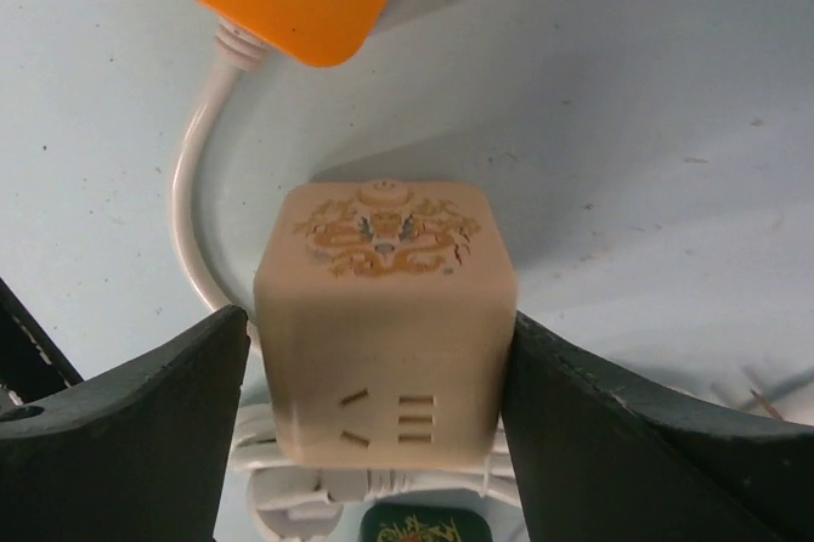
Confirm or deny: the beige plug is wider than 30 millimetres. (yes/no)

yes

what is distance of the beige plug to the camera

approximately 108 millimetres

